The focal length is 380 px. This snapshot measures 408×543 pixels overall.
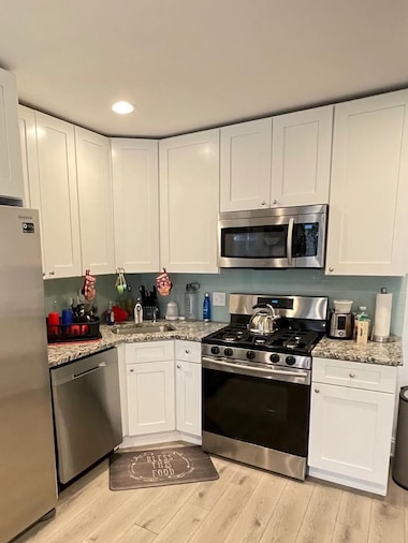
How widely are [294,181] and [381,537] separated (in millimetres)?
2274

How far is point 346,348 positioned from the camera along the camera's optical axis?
8.41 ft

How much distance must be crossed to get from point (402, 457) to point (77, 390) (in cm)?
221

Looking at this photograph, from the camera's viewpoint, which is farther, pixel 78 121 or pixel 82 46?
pixel 78 121

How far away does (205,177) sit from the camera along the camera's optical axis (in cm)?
320

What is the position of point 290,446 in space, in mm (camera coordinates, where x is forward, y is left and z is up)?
(2570, -591, -1224)

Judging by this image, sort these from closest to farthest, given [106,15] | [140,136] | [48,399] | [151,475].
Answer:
[106,15]
[48,399]
[151,475]
[140,136]

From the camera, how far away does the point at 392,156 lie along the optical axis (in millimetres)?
2652

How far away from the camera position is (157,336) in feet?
9.42

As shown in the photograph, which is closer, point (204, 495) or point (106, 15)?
point (106, 15)

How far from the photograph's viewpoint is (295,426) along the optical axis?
2.55 m

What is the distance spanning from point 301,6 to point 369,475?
2536 mm

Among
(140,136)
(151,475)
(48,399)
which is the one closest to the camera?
(48,399)

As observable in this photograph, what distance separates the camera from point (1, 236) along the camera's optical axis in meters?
1.78

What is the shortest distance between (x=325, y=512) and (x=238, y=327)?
1.45 meters

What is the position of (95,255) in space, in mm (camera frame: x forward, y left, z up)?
(3020, 881, 108)

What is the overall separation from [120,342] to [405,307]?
2.09m

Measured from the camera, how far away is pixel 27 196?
7.98 ft

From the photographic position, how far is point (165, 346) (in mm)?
2922

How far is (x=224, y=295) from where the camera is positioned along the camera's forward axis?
11.4 feet

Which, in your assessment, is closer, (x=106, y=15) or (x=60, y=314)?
(x=106, y=15)

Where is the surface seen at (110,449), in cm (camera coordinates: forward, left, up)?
(265, 71, -135)

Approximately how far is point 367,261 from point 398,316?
0.56 meters
